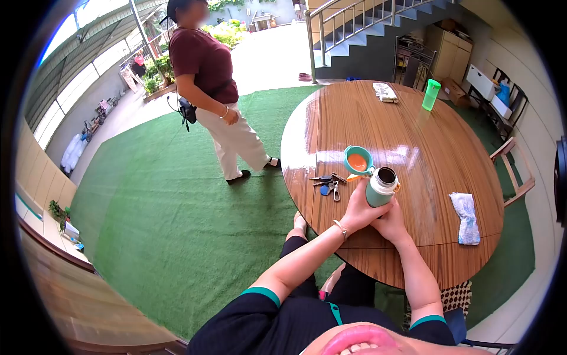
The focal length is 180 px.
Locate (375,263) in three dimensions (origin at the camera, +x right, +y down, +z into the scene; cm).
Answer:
(20.9, 20.5, 38.9)

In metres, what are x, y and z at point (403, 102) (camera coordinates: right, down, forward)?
(0.563, -0.400, 0.722)

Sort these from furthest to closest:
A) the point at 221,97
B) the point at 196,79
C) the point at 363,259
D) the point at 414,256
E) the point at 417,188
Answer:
the point at 221,97 > the point at 196,79 > the point at 417,188 > the point at 363,259 > the point at 414,256

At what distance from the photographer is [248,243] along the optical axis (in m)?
1.175

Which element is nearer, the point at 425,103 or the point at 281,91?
the point at 425,103

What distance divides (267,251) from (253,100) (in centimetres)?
173.6

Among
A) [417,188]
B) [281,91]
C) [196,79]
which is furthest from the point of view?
[281,91]

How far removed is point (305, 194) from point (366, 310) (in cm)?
35.8

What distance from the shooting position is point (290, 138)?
2.186ft

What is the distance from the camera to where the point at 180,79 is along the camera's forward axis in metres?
0.542

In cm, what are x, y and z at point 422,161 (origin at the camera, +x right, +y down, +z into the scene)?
(46.8, -7.5, 52.6)

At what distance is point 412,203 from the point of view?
0.462 meters

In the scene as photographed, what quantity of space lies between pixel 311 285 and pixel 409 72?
5.657ft

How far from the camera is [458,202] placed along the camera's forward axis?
405 millimetres

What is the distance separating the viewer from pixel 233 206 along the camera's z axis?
1.351 metres

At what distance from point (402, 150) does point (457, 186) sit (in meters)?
0.261

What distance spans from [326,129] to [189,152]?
1726 millimetres

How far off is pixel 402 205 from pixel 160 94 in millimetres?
4695

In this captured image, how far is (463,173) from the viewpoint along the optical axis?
1.544 feet

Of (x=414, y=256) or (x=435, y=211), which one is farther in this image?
(x=435, y=211)

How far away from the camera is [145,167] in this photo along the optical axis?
1.753m

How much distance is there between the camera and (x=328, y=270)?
1055 mm

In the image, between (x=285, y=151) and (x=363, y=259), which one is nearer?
(x=363, y=259)
